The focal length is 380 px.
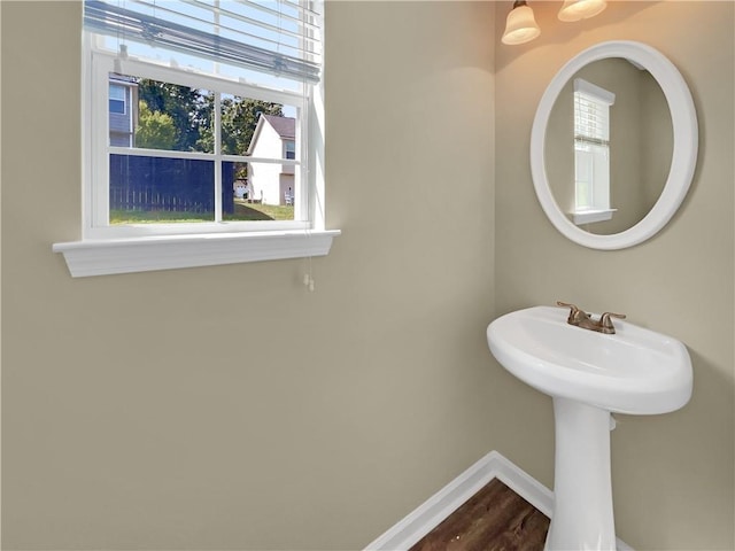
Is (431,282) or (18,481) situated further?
(431,282)

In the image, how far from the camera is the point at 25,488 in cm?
80

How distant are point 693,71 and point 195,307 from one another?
1634mm

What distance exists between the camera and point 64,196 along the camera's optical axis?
2.61 ft

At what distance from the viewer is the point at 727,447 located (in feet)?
3.92

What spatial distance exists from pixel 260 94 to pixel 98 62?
0.39 meters

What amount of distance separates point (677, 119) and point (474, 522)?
168cm

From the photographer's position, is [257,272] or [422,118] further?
[422,118]

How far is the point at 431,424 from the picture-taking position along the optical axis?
1586 millimetres

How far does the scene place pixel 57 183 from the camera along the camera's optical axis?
79 centimetres

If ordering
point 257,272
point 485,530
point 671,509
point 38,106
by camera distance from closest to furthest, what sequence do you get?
point 38,106, point 257,272, point 671,509, point 485,530

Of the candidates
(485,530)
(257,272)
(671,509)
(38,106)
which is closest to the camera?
(38,106)

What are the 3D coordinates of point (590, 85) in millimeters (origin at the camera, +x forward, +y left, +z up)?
(1432, -835, 711)

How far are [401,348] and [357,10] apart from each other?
1.16 metres

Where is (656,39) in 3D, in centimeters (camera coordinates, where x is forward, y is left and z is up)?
(126, -95, 77)

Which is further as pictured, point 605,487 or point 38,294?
point 605,487

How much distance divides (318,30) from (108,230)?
83 cm

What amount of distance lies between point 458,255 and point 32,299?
1.38 m

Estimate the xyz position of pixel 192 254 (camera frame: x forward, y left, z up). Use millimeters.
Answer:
(947, 433, 53)

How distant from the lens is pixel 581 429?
126 cm

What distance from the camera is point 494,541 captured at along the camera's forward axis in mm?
1532

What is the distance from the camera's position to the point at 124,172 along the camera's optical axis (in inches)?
36.4

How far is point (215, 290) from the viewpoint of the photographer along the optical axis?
1.00 meters
